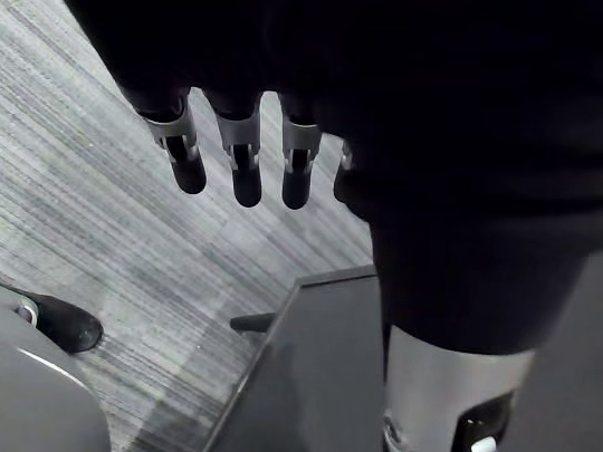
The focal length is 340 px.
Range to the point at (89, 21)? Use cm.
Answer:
Looks like 6.7 cm.
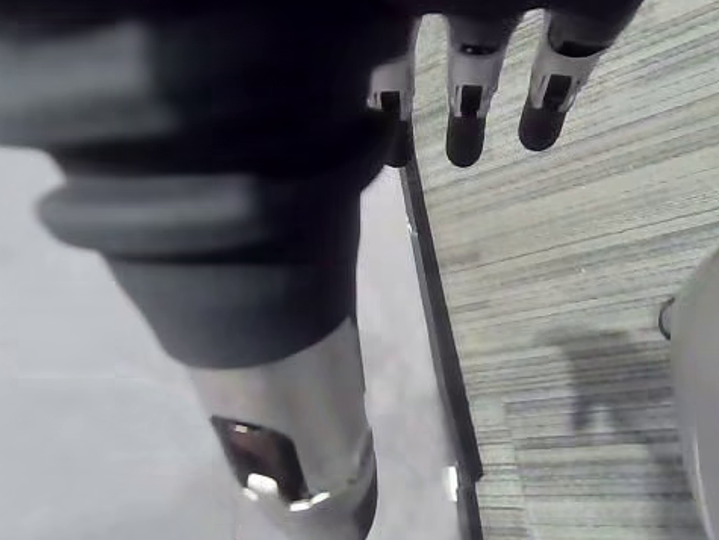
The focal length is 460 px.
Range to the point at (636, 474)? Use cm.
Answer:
Looks like 50.3 cm.
